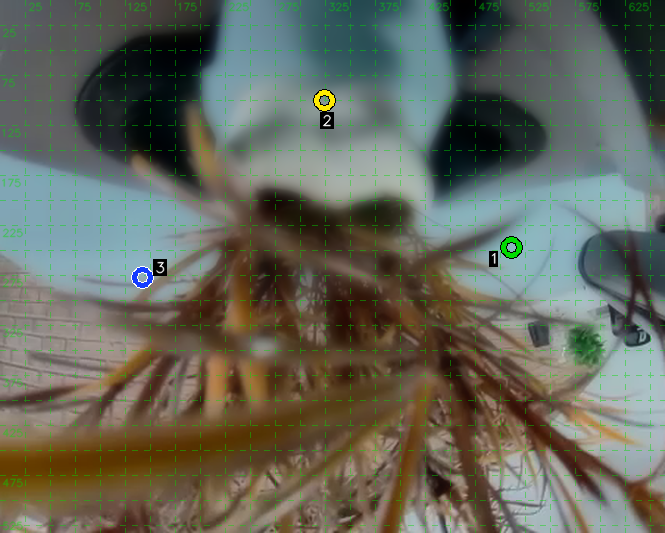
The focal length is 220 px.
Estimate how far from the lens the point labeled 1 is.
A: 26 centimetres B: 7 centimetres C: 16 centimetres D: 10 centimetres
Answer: A
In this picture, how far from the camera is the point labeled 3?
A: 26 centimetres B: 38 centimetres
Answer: A
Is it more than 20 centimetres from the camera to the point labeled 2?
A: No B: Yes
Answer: A
